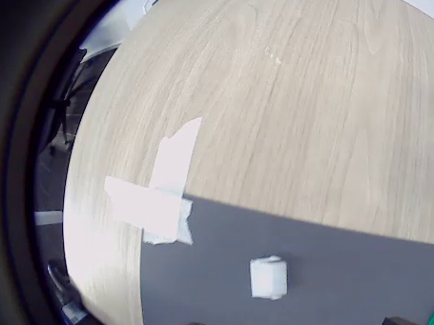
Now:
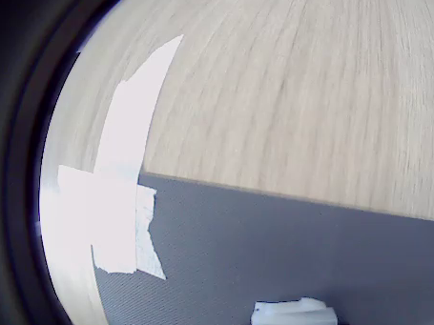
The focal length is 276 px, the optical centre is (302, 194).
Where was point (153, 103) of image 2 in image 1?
[189, 158]
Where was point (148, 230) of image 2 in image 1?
[186, 221]
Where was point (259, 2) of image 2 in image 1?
[243, 100]
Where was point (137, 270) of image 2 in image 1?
[176, 241]
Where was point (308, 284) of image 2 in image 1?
[259, 247]
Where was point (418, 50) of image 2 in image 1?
[328, 131]
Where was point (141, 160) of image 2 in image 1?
[183, 186]
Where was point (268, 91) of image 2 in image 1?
[245, 161]
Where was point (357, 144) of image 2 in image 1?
[283, 187]
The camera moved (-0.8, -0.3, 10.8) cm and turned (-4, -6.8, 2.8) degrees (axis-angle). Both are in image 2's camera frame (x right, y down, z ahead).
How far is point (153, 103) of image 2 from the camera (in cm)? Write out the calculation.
In image 1: (189, 158)
Lens distortion: too large to triangulate
Depth ≈ 7.4 cm
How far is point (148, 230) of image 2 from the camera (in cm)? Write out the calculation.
In image 1: (186, 221)
Lens distortion: too large to triangulate
Depth ≈ 7.5 cm
